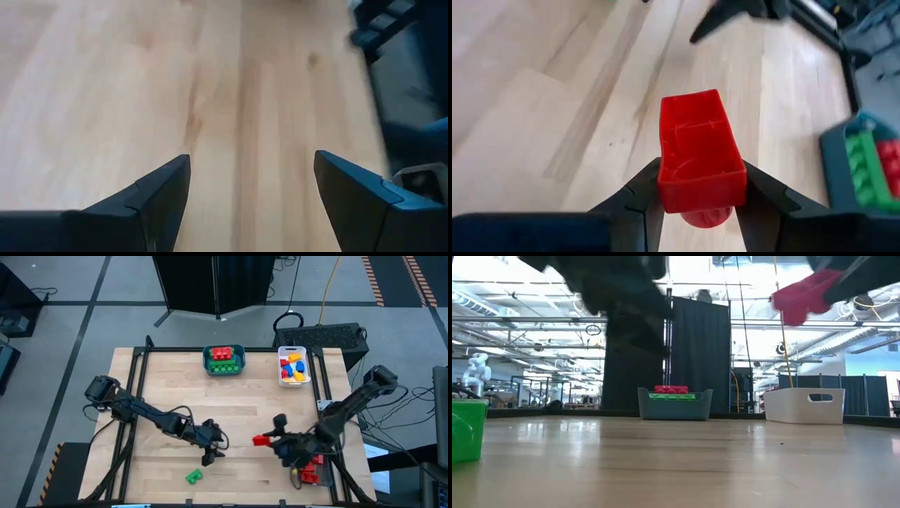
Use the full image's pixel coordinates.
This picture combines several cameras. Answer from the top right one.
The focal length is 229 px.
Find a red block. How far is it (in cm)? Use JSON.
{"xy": [701, 158], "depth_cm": 8.9}
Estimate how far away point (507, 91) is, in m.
0.223
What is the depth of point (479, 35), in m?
0.229
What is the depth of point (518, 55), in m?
0.239
